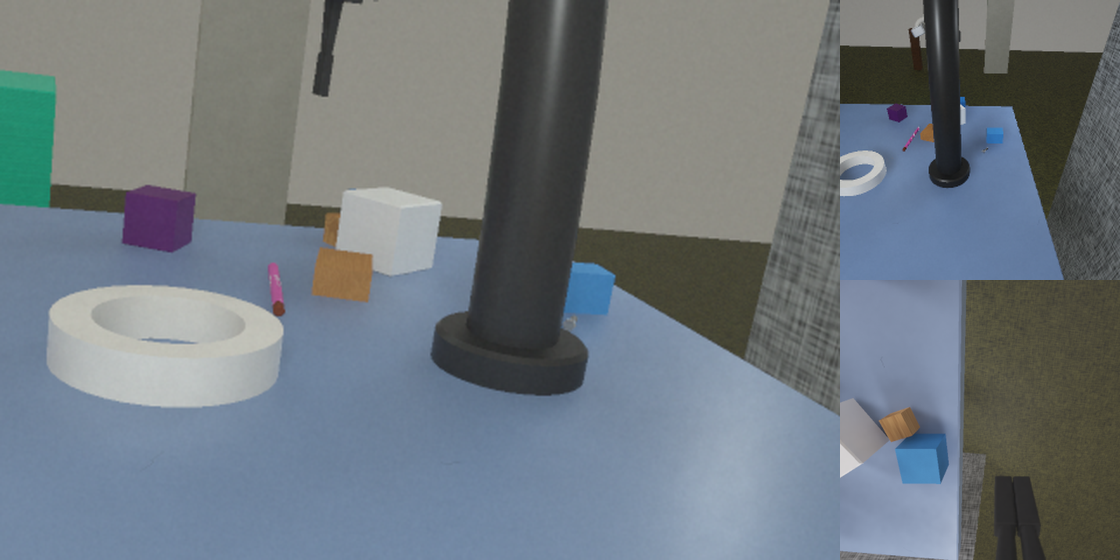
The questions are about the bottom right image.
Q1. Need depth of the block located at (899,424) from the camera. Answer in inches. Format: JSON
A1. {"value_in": 8.2}

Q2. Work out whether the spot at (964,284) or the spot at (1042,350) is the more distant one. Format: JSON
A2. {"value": "spot at (1042,350)"}

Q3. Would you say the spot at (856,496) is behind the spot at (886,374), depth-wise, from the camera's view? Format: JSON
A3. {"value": true}

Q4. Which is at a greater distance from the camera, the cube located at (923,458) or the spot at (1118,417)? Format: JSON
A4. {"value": "spot at (1118,417)"}

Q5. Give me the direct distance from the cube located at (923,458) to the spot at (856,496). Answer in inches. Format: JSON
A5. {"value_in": 5.4}

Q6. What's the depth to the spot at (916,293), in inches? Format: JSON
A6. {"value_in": 7.7}

